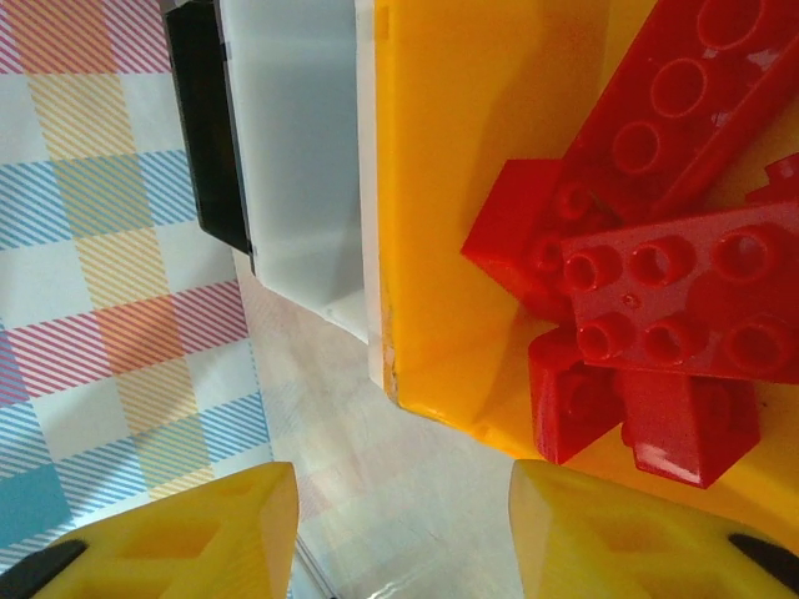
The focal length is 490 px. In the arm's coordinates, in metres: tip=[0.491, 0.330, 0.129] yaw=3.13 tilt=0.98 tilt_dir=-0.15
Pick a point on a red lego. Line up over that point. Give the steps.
Red lego: pixel (689, 424)
Where the gripper would land: (633, 374)
Offset right in the picture ≈ 0.017 m
Offset up in the picture ≈ -0.007 m
Picture right, in the arm's axes = (cos(yaw), sin(yaw)) = (cos(3.13), sin(3.13)) = (-1.000, 0.012)
Picture up, in the arm's axes = (-sin(yaw), cos(yaw)) = (-0.012, -1.000)
Move = offset right * picture right + offset up * picture up = 0.017 * (-1.000, 0.012) + (-0.007) * (-0.012, -1.000) = (-0.017, 0.007) m
Goal = tip + move = (0.491, 0.330) + (-0.017, 0.007) = (0.474, 0.337) m
Length of the move = sqrt((-0.017)^2 + 0.007^2) = 0.018 m
Lined up to begin with (within 0.02 m)? 0.018 < 0.02, so yes
